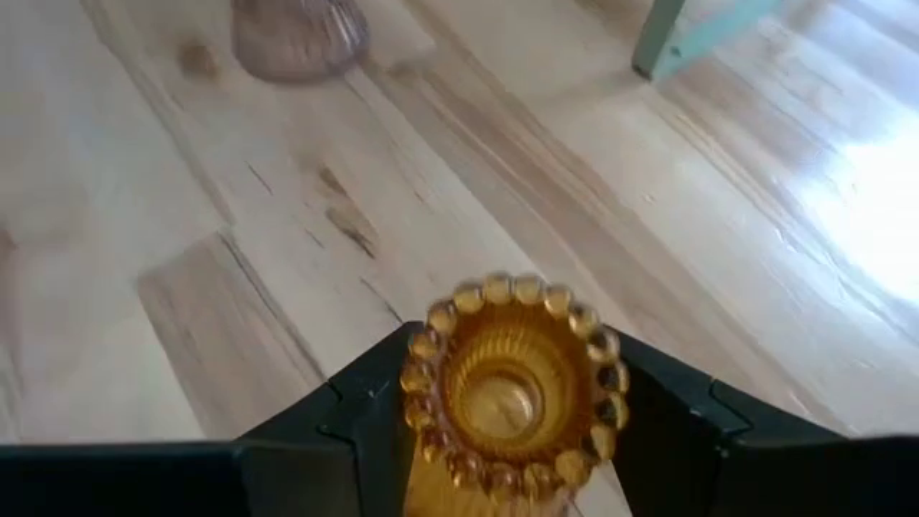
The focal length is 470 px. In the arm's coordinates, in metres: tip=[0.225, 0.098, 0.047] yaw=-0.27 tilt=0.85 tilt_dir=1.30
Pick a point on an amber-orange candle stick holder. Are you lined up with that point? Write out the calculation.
Amber-orange candle stick holder: at (506, 391)
Going straight down, the gripper lands at: (512, 341)
Error right in the picture ≈ -0.003 m
Error up in the picture ≈ -0.015 m
Picture right, in the arm's axes = (cos(yaw), sin(yaw)) = (cos(-0.27), sin(-0.27)) = (0.964, -0.267)
Picture up, in the arm's axes = (-sin(yaw), cos(yaw)) = (0.267, 0.964)
Move = error right × picture right + error up × picture up = -0.003 × (0.964, -0.267) + (-0.015) × (0.267, 0.964) = (-0.007, -0.014) m
Goal = tip + move = (0.225, 0.098) + (-0.007, -0.014) = (0.218, 0.084) m
Length of the move = √((-0.007)² + (-0.014)²) = 0.016 m
Lined up (within 0.02 m)? 0.016 < 0.02, so yes
